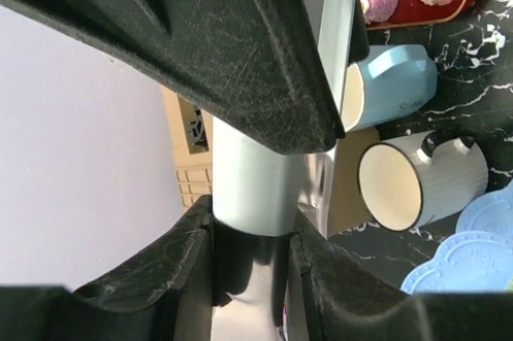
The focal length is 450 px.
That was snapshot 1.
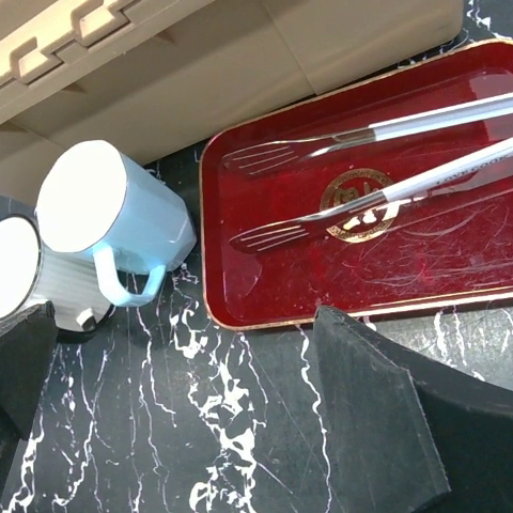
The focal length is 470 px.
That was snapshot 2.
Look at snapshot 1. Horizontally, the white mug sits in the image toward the right.
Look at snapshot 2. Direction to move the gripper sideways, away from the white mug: right.
